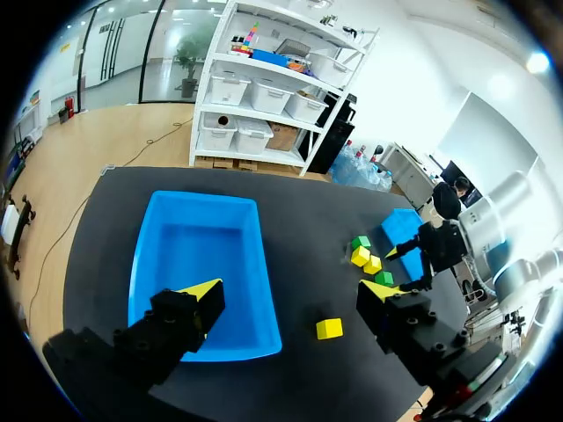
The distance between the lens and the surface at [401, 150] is 253.2cm.
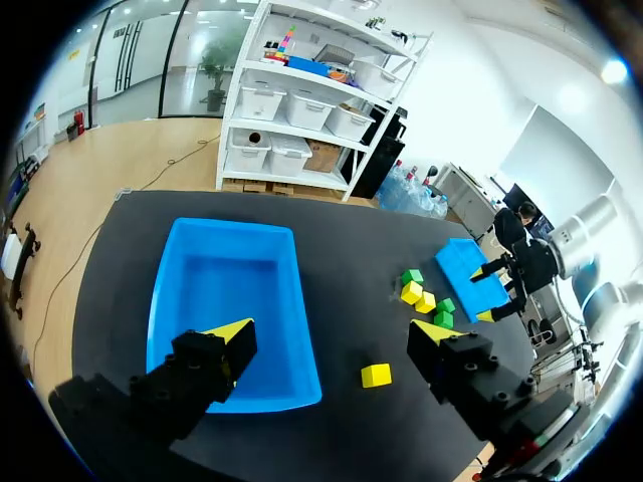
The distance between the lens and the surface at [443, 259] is 50.8cm.
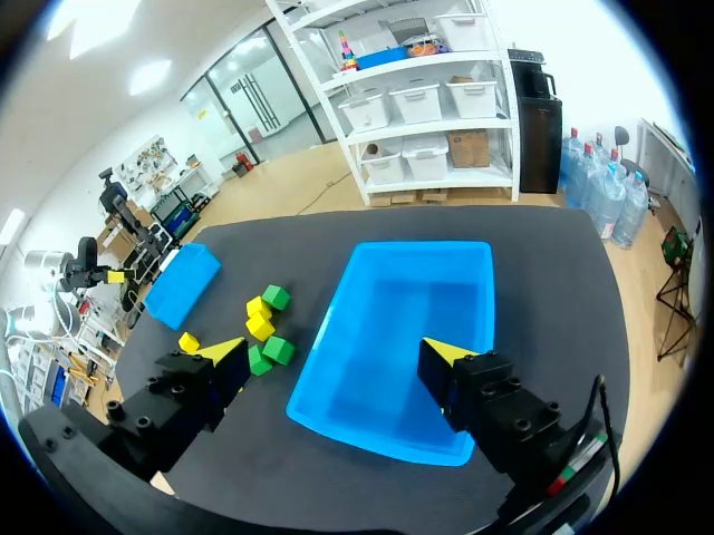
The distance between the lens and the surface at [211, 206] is 355.0cm.
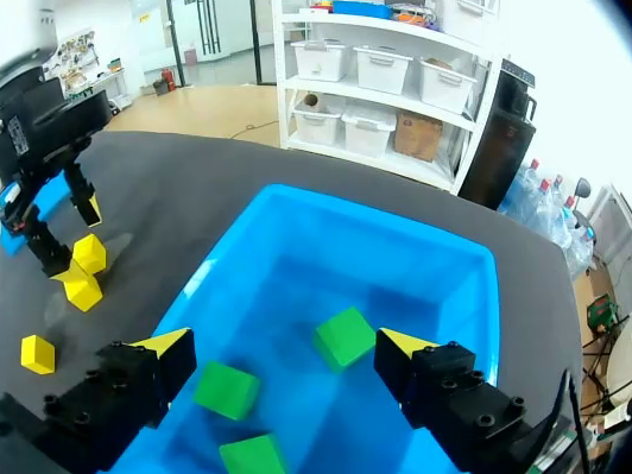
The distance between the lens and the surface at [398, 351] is 8.5cm.
